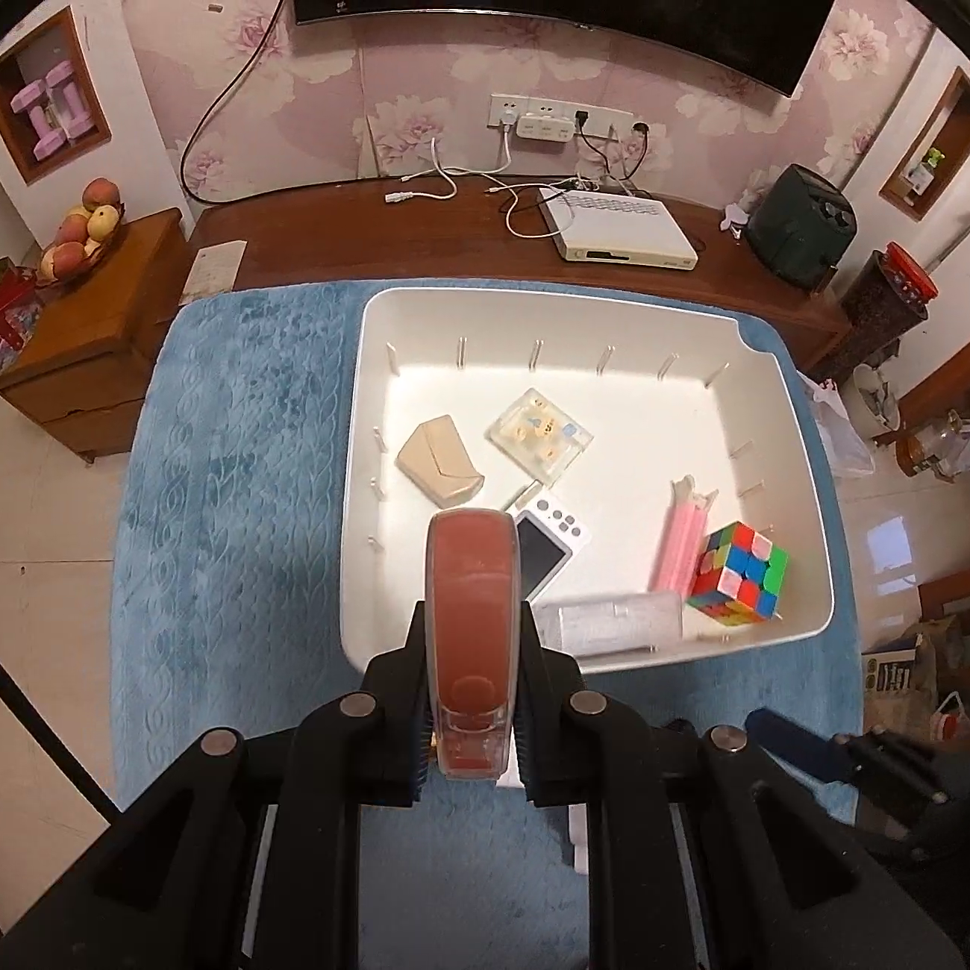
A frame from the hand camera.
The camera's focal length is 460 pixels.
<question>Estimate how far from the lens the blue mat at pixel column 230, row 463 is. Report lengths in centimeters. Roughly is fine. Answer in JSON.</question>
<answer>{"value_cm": 31}</answer>
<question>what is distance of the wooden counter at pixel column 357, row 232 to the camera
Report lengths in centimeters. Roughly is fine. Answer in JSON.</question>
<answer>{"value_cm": 79}</answer>
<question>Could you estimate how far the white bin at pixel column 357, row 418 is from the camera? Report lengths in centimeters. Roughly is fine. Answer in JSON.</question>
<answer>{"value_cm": 25}</answer>
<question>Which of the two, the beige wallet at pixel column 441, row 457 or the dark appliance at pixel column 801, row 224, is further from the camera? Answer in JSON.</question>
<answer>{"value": "dark appliance"}</answer>
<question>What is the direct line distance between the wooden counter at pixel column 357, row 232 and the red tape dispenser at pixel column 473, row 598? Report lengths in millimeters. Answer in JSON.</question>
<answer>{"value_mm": 933}</answer>
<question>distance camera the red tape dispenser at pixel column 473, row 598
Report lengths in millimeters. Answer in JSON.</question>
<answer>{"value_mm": 75}</answer>
